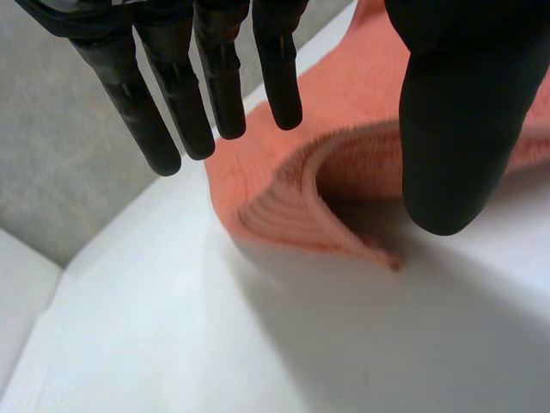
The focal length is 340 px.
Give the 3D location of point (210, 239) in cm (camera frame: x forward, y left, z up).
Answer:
(29.5, 5.7, -2.6)

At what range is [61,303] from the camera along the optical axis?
449 mm

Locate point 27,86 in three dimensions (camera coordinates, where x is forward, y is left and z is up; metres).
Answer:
(0.522, 0.388, 0.192)

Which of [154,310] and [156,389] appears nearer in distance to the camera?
[156,389]

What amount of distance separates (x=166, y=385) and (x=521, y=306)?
0.183m

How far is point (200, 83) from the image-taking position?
2.008ft

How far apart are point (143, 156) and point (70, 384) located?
1.402ft

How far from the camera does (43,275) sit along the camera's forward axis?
1.797 ft

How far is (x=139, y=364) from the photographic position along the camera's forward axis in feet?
0.746

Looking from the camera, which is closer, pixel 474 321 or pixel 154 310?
pixel 474 321

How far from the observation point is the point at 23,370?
35.6 centimetres

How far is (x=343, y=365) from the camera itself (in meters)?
0.141

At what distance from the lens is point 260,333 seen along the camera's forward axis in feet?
0.592

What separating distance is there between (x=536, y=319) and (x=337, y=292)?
0.263 feet

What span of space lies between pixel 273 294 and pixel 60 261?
58.1cm

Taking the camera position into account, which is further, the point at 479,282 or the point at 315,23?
the point at 315,23

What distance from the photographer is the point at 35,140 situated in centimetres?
54.8

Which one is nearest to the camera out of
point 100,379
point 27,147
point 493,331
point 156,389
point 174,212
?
point 493,331

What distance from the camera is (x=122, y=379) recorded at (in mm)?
227

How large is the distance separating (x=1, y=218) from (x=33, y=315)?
0.212m

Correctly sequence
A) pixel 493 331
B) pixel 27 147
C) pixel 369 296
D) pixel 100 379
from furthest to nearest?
pixel 27 147 > pixel 100 379 > pixel 369 296 > pixel 493 331

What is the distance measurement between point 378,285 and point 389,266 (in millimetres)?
10

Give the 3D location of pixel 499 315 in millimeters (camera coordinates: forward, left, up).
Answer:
(120, -81, -38)
